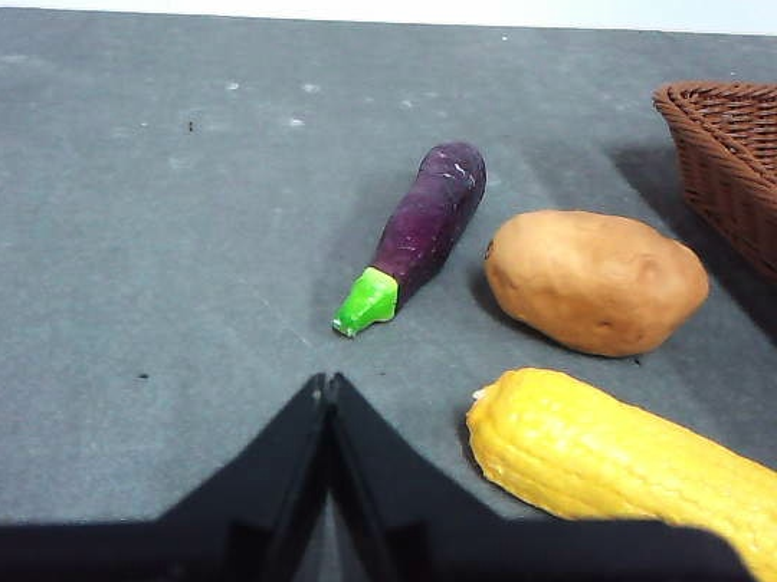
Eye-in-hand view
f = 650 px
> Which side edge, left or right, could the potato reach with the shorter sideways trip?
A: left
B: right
B
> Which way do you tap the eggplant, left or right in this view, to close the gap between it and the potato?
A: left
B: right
B
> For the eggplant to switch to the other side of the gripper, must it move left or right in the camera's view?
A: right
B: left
B
